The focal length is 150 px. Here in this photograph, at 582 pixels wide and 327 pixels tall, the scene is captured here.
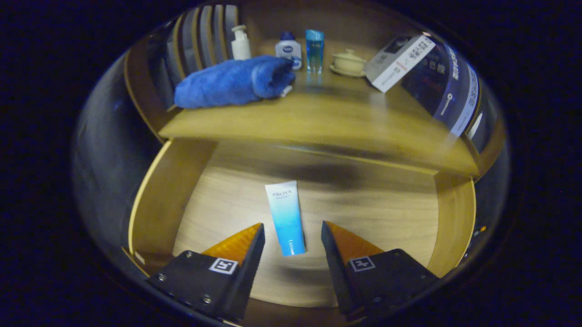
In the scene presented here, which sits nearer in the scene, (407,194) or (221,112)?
(221,112)

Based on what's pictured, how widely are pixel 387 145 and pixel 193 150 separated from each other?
0.935 feet

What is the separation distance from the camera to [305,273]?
162 mm

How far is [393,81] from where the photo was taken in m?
0.18

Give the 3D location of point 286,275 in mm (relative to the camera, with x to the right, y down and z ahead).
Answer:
(-11, 173, 159)

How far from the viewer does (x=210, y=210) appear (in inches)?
8.23

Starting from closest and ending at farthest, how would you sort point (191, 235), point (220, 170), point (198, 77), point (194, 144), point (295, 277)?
point (198, 77) → point (295, 277) → point (191, 235) → point (194, 144) → point (220, 170)

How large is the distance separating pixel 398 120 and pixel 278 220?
0.23m

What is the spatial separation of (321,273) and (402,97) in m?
0.39

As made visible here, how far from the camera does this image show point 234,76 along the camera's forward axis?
0.409ft

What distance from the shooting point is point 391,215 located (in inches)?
7.89

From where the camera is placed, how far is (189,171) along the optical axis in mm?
217

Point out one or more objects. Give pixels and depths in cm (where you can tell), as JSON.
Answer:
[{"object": "white box", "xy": [399, 61]}, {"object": "printed band", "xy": [454, 91]}, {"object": "white pump bottle", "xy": [240, 43]}, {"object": "wooden drawer", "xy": [159, 199]}, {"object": "clear blue bottle", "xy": [314, 51]}, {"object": "rolled blue towel", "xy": [232, 82], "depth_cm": 12.9}]

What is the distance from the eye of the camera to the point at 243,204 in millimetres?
219

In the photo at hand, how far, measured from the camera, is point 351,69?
22.8cm

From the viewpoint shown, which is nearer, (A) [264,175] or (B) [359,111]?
(B) [359,111]

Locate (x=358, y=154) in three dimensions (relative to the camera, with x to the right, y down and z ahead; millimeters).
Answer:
(58, -16, 125)

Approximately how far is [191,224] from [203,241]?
4.1cm
